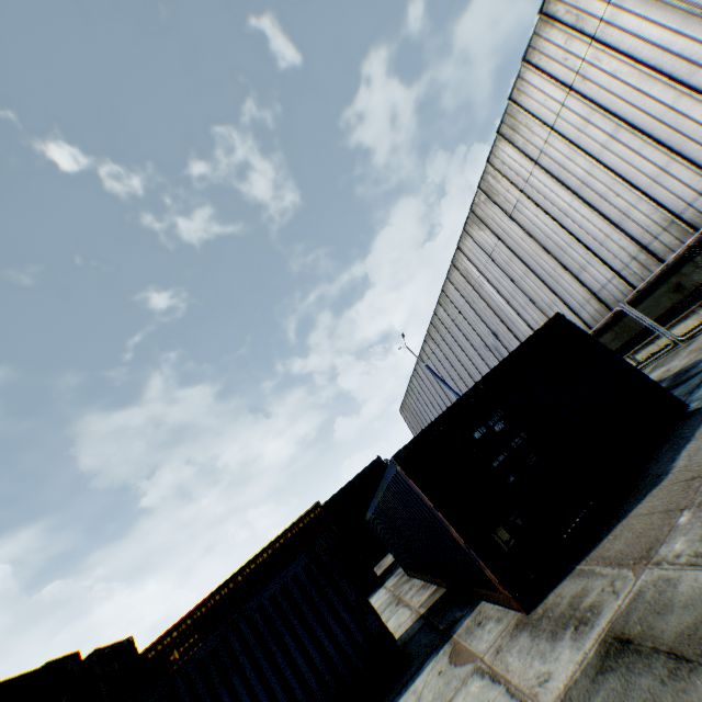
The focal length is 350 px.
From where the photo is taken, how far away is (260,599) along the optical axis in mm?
7723

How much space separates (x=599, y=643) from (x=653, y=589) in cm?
81

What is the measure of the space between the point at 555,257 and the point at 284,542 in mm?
22207

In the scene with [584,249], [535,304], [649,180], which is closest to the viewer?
[649,180]

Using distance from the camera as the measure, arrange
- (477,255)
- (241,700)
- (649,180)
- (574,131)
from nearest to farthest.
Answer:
(241,700) → (649,180) → (574,131) → (477,255)

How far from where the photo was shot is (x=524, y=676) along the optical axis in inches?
165

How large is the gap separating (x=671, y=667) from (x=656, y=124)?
1501cm

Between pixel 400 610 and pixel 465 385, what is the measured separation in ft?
66.4

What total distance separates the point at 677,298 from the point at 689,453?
10.8 m

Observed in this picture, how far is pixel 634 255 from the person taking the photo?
13.5m

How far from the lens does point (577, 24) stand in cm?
1234

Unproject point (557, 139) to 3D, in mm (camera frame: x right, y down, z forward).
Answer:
(8555, -8737, 14523)

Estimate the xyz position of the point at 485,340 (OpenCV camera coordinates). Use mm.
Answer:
(9385, -728, 24516)

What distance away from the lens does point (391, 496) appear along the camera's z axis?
347 inches

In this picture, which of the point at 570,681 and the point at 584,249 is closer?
the point at 570,681

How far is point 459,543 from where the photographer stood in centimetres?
635

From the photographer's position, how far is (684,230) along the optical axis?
11812 millimetres

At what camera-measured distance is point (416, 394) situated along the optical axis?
40938 mm

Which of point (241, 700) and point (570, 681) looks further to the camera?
point (241, 700)

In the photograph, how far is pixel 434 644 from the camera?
23.2 feet

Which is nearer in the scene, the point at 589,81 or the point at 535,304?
the point at 589,81

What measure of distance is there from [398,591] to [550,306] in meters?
15.3

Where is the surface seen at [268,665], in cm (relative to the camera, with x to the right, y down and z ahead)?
(-169, 643, 718)
